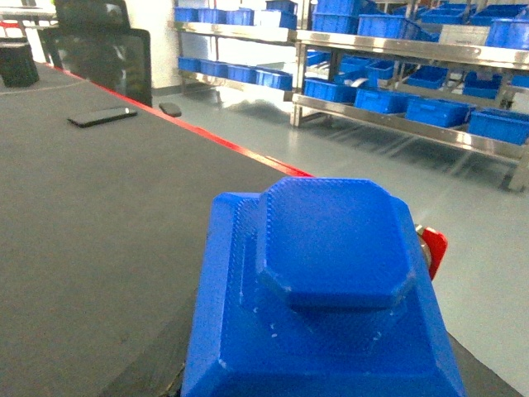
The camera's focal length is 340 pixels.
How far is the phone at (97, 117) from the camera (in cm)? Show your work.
Actual span ~ 17.5 cm
Opposite edges: (72, 123), (136, 110)
Apparent span = sqrt((136 - 72)**2 + (123 - 110)**2) = 65 px
Depth = focal length * actual span / apparent span = 340 * 17.5 / 65 = 91.5 cm
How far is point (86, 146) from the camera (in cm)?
75.4
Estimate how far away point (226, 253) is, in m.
0.068
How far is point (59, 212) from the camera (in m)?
0.508
